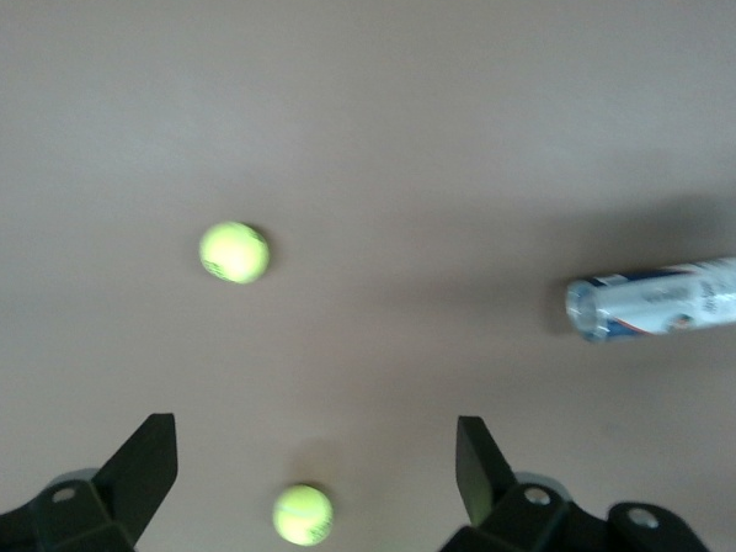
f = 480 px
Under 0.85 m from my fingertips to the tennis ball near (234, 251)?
Yes.
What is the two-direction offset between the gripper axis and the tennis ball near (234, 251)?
0.114 m left / 0.042 m up.
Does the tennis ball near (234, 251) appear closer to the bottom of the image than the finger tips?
No.
